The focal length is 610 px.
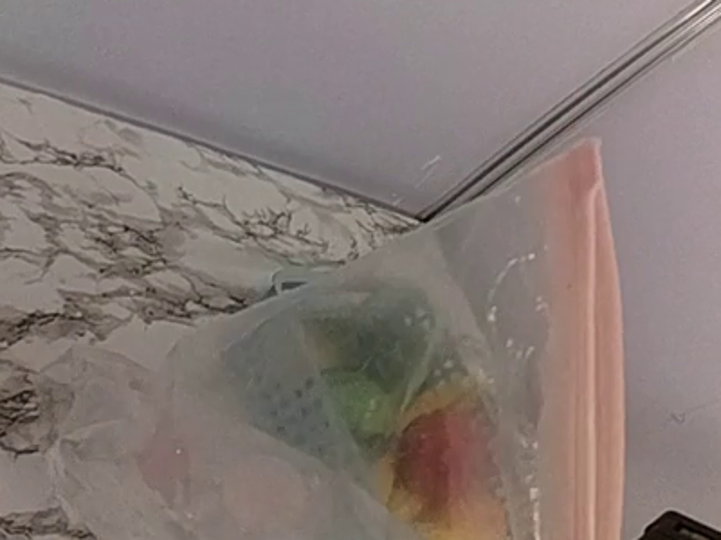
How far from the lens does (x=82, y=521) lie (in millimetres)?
313

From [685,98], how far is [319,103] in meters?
0.508

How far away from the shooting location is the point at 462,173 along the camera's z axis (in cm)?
90.3

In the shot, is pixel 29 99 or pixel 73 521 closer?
pixel 73 521

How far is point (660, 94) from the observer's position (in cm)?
77.3

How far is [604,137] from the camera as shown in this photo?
82.0 centimetres

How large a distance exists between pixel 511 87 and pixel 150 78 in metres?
0.462

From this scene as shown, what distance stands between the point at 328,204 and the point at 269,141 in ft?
0.363

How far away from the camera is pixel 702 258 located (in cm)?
70.3

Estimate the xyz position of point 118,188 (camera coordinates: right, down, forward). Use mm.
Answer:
(-211, -71, 498)

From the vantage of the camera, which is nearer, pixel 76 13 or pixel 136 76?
pixel 76 13

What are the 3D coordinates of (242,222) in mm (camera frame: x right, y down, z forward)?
(-118, -47, 601)

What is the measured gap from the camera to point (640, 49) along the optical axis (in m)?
0.772

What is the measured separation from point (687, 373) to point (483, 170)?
1.403 feet

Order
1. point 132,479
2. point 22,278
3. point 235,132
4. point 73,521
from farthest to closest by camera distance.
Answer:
point 235,132
point 22,278
point 132,479
point 73,521

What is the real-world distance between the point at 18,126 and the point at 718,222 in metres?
0.792

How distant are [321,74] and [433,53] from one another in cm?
13.4

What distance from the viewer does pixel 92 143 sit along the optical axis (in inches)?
19.82

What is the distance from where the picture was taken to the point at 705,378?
674 millimetres

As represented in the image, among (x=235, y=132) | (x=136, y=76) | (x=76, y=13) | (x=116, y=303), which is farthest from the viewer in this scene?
(x=235, y=132)

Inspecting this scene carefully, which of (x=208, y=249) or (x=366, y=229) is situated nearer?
(x=208, y=249)

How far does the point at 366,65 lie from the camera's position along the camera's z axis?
654 mm

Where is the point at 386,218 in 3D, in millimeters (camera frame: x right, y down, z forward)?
(36, -71, 840)
